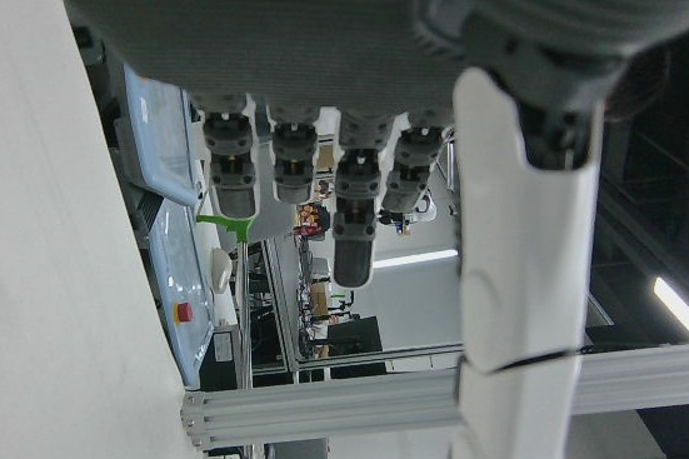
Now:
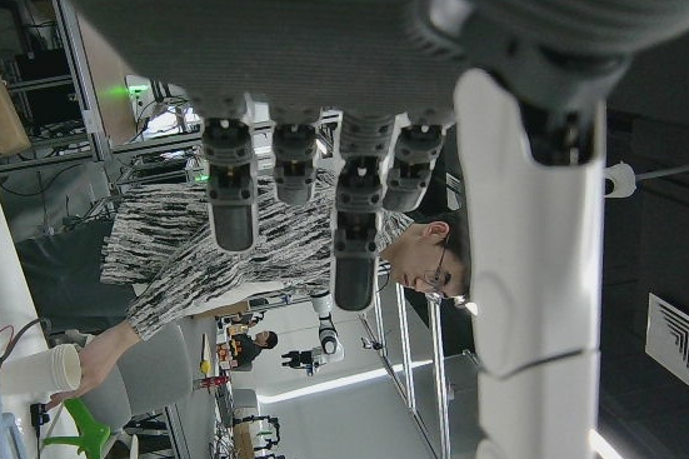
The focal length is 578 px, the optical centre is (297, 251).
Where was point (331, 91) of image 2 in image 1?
on the gripper
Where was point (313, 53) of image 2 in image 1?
on the gripper
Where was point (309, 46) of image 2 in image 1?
on the gripper
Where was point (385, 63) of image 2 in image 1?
on the gripper
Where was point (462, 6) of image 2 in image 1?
on the gripper
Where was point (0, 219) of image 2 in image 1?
out of view
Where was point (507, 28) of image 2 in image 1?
on the gripper
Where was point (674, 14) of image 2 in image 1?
on the gripper
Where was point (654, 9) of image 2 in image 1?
on the gripper
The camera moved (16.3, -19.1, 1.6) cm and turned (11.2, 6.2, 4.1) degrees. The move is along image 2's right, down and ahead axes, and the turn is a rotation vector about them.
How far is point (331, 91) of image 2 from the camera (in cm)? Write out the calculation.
In image 1: it moves with the camera, so can't triangulate
Depth ≈ 9.3 cm
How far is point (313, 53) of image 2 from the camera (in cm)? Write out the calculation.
In image 1: it moves with the camera, so can't triangulate
Depth ≈ 8.5 cm
